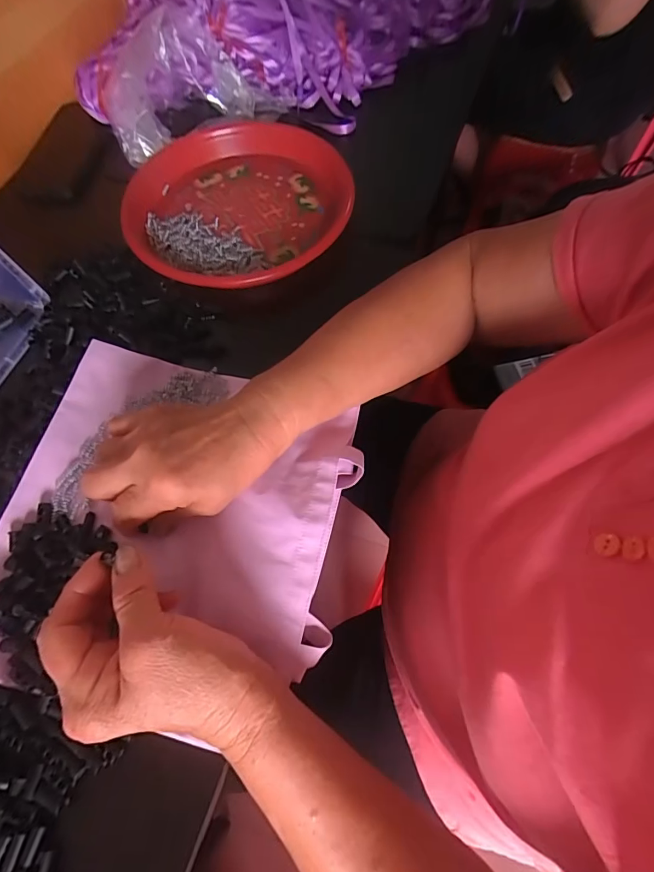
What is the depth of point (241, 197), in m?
0.45
